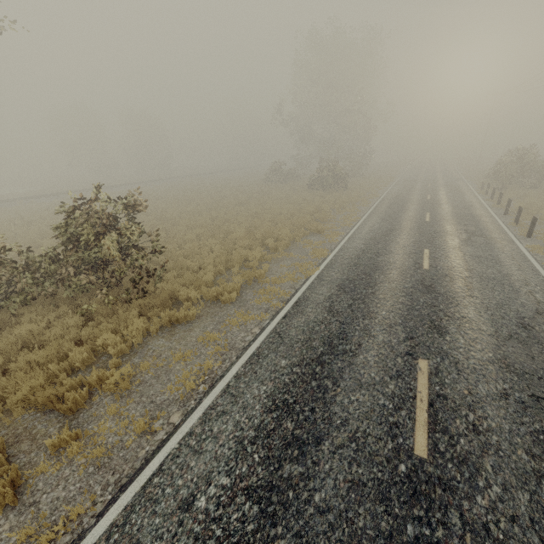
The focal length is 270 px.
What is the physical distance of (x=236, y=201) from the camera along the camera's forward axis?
81.6 ft

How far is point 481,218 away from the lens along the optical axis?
16172mm

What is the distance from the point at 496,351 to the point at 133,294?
32.2 ft

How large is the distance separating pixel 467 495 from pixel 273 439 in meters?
2.69

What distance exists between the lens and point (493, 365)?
18.4 feet

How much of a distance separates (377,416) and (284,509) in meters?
2.09

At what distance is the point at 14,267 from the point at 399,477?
33.7ft

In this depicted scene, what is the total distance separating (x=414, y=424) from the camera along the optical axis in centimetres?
450

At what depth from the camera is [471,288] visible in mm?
8516

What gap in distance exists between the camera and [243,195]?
94.9ft

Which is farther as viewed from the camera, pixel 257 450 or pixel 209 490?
pixel 257 450

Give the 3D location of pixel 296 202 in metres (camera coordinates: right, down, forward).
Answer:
(2.00, -5.72, 22.47)

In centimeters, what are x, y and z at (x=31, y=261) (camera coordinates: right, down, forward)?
(-770, -34, 870)

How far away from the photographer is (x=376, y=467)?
3.94m

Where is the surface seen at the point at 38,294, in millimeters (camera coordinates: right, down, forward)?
(-8055, 778, 9391)

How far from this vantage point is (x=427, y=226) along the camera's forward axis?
48.6ft

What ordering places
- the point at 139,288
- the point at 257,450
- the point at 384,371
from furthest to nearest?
1. the point at 139,288
2. the point at 384,371
3. the point at 257,450

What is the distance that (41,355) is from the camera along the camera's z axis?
6.46m

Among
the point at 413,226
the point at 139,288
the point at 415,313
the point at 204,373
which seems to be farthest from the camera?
the point at 413,226

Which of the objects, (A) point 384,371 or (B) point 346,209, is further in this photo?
(B) point 346,209

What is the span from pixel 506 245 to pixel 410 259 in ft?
16.5
